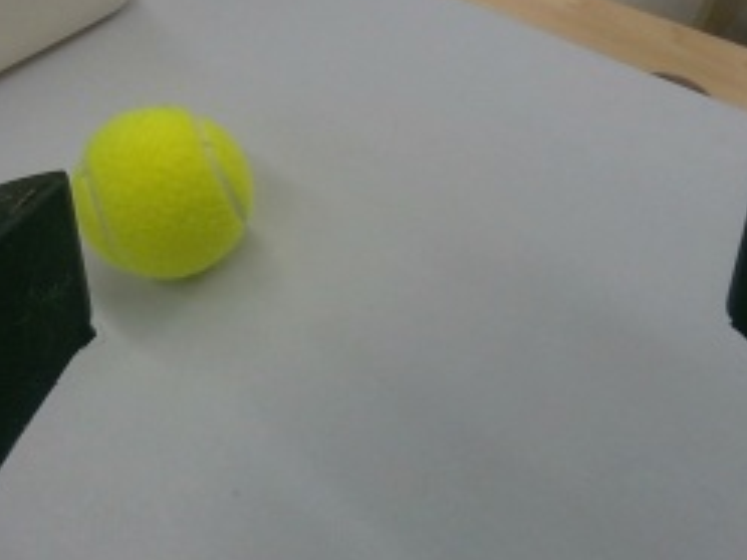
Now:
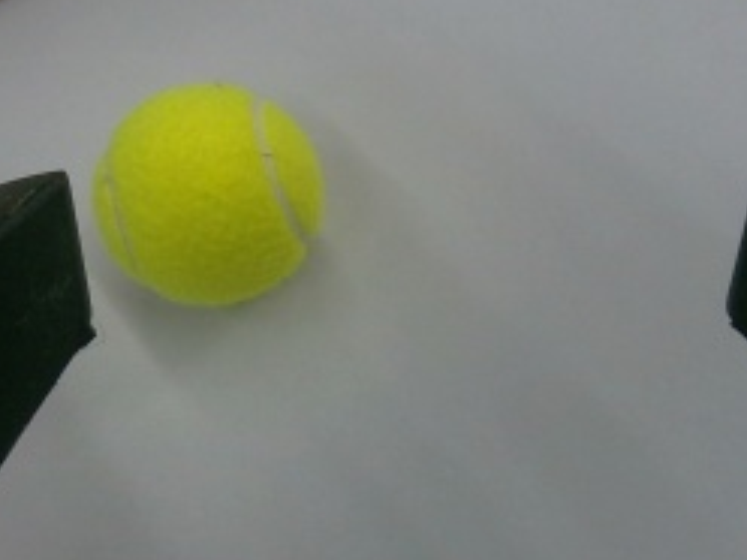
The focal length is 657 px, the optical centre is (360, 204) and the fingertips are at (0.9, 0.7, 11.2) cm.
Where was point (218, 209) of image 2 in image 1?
[172, 179]
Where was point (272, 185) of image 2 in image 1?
[212, 164]
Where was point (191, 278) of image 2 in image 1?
[153, 239]
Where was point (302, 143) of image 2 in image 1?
[234, 142]
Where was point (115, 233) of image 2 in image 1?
[92, 212]
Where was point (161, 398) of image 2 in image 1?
[127, 362]
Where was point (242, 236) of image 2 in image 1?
[192, 200]
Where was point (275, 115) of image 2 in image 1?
[213, 125]
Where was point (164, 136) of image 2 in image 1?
[128, 133]
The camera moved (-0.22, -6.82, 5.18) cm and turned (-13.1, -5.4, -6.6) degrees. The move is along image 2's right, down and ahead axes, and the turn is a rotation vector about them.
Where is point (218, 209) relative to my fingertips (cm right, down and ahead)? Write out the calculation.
Same point in image 1: (172, 179)
Lens distortion: small
Corrected for the turn = (172, 179) rotated by (13.1, 5.4, 6.6) degrees = (245, 8)
Shift in y = 8 − 209 = -201 px
Pixels from centre = 8 − 204 = -196 px
Depth = (focal length × move down − pixels from centre × move ahead) / shift = (657 × (-6.82) − (-196) × 5.18) / (-201) = (-4480.74 − (-1015.28)) / (-201) = -3465.46 / (-201) = 17.2 cm
Right of the camera = (x − centre x) × depth / focal length = (218 − 360) × 17.2 / 657 = -3.7 cm
Down from the camera = (y − centre y) × depth / focal length = (209 − 204) × 17.2 / 657 = 0.1 cm
Offset = (right, down, depth) − fingertips = (-3.7, 0.1, 17.2) − (0.9, 0.7, 11.2) = (-4.6, -0.6, 6.0) cm
Between the fingers? no
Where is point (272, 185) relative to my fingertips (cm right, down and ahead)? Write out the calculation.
Same point in image 1: (212, 164)
Lens distortion: small
Corrected for the turn = (212, 164) rotated by (13.1, 5.4, 6.6) degrees = (286, -3)
Shift in y = -3 − 185 = -188 px
Pixels from centre = -3 − 204 = -207 px
Depth = (focal length × move down − pixels from centre × move ahead) / shift = (657 × (-6.82) − (-207) × 5.18) / (-188) = (-4480.74 − (-1072.26)) / (-188) = -3408.48 / (-188) = 18.1 cm
Right of the camera = (x − centre x) × depth / focal length = (272 − 360) × 18.1 / 657 = -2.4 cm
Down from the camera = (y − centre y) × depth / focal length = (185 − 204) × 18.1 / 657 = -0.5 cm
Offset = (right, down, depth) − fingertips = (-2.4, -0.5, 18.1) − (0.9, 0.7, 11.2) = (-3.3, -1.2, 6.9) cm
Between the fingers? no
